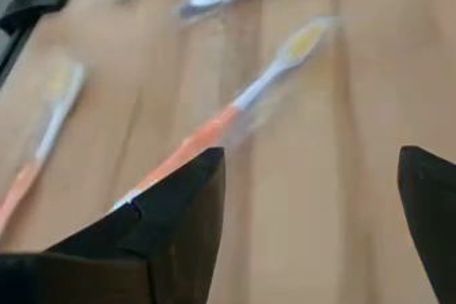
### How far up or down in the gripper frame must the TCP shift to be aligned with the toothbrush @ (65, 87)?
0.036 m down.

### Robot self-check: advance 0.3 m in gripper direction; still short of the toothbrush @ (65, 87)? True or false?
False.

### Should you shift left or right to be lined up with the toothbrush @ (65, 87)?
Left.

